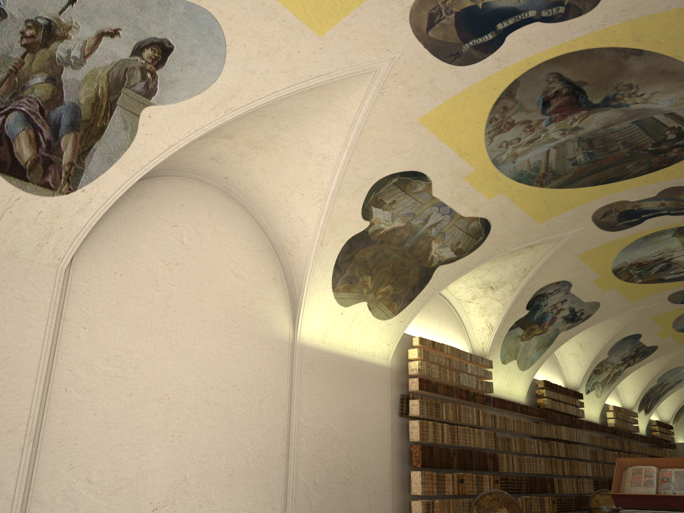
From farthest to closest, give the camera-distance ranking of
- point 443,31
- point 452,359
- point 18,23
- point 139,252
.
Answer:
point 452,359 > point 139,252 > point 443,31 > point 18,23

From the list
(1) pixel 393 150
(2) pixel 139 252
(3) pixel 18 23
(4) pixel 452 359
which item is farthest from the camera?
(4) pixel 452 359

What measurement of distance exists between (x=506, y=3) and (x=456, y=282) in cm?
932

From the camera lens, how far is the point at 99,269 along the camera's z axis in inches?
339

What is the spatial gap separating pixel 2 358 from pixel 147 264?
2.57 meters

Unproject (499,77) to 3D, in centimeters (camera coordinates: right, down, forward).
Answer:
(243, -296, 916)

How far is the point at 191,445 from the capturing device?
30.4 ft

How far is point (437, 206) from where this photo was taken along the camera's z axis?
39.4 feet

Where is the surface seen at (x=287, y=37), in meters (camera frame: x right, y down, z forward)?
(-0.73, -3.08, 7.91)

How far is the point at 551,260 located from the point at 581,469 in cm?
955

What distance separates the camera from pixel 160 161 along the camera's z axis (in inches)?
335

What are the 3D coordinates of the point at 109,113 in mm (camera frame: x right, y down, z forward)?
(-3047, -2021, 7751)

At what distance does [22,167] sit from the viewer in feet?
24.4

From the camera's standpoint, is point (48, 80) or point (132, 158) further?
point (132, 158)

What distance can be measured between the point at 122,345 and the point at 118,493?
2.05m

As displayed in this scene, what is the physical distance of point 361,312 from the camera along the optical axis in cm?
1276

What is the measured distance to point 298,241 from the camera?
11.3m

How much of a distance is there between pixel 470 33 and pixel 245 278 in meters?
5.61

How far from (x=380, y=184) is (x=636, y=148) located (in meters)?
4.85

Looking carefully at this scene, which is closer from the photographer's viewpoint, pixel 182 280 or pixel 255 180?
pixel 182 280

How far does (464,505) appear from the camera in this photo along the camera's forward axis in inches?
555

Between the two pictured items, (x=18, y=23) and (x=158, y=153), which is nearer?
(x=18, y=23)

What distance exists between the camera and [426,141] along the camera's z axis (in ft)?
33.9
